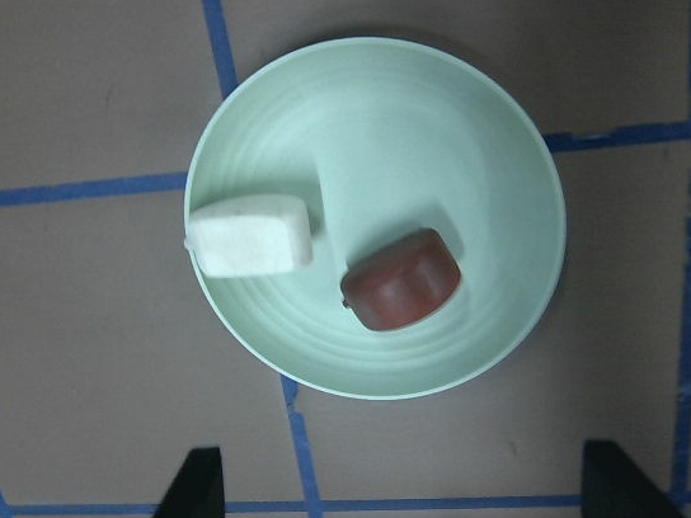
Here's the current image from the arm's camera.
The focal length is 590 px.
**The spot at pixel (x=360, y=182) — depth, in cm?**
About 32.3 centimeters from the camera.

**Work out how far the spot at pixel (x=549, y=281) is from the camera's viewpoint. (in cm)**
Depth: 30.9 centimeters.

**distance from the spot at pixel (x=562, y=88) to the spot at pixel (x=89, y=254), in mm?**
Approximately 288 millimeters.

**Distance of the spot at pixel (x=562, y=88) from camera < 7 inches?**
no

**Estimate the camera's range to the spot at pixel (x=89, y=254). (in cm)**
It's 36.3 centimeters away.

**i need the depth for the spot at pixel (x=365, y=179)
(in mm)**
322 millimeters or so.

